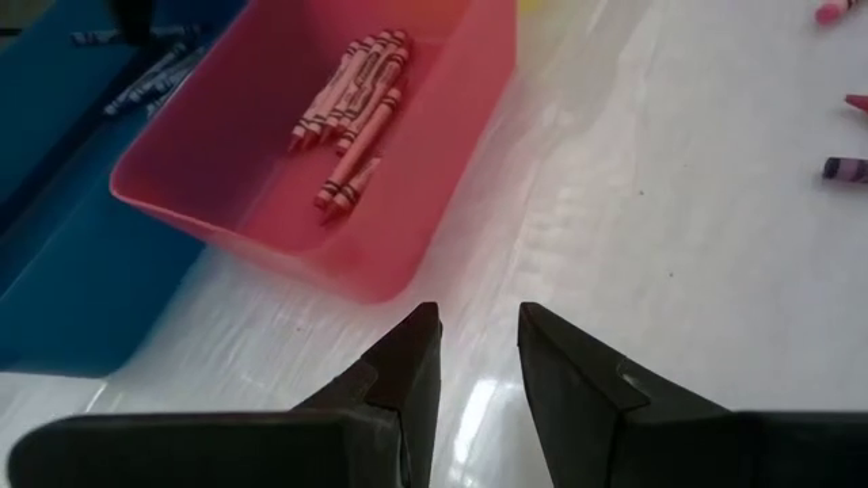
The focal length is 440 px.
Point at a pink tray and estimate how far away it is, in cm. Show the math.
Position in the image: (206, 174)
Edges: (214, 50), (463, 170)
Apparent size = √((463 − 214)² + (170 − 50)²) = 276 px
Real size ≈ 13.3 cm
Distance from the camera = focal length × real size ÷ apparent size = 440 × 13.3 ÷ 276 = 21.2 cm
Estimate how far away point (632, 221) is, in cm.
18.5
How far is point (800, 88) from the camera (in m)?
0.194
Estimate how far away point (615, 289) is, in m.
0.173
